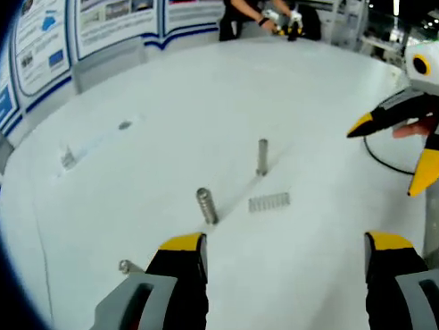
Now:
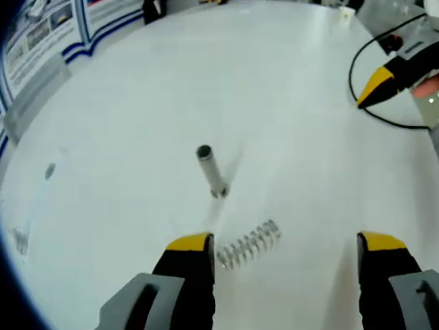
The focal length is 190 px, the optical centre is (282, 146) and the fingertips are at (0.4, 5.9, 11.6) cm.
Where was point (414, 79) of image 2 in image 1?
[390, 123]
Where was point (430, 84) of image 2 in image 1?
[404, 129]
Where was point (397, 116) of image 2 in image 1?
[395, 162]
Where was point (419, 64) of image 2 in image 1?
[396, 113]
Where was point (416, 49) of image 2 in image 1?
[395, 102]
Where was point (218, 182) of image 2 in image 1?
[263, 166]
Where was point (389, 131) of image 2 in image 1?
[384, 171]
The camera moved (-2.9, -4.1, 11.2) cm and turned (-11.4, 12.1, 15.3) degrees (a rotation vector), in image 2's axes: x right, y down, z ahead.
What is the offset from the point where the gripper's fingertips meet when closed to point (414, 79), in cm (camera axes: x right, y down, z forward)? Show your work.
Match in image 1: (390, 123)
Lens distortion: too large to triangulate
Estimated depth ≈ 14.4 cm
Right of the camera ≈ 12.9 cm
Down from the camera ≈ -6.6 cm
Offset = (right, down, depth) − fingertips = (12.9, -6.6, 14.4) − (0.4, 5.9, 11.6) = (12.5, -12.5, 2.8) cm
Between the fingers? no
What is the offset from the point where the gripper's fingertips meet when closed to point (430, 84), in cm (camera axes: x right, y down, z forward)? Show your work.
Match in image 1: (404, 129)
Lens distortion: too large to triangulate
Estimated depth ≈ 14.9 cm
Right of the camera ≈ 15.8 cm
Down from the camera ≈ -6.6 cm
Offset = (right, down, depth) − fingertips = (15.8, -6.6, 14.9) − (0.4, 5.9, 11.6) = (15.4, -12.5, 3.3) cm
Between the fingers? no
